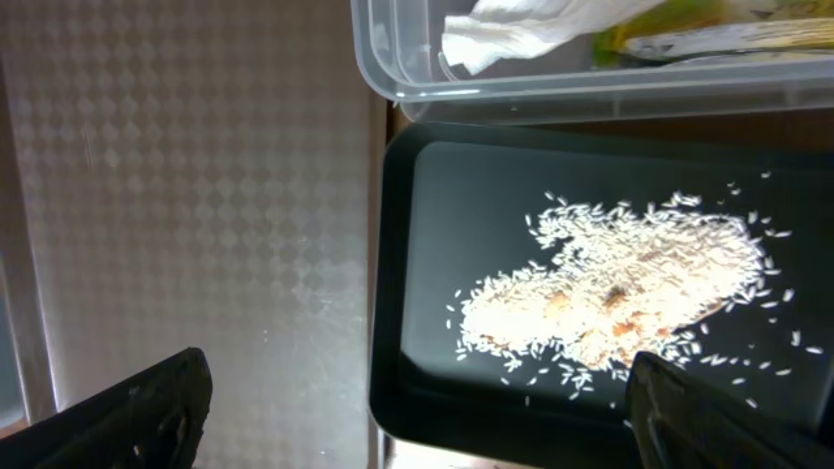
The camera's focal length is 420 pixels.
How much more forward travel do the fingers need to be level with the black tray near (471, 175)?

17.2 cm

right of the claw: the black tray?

Yes

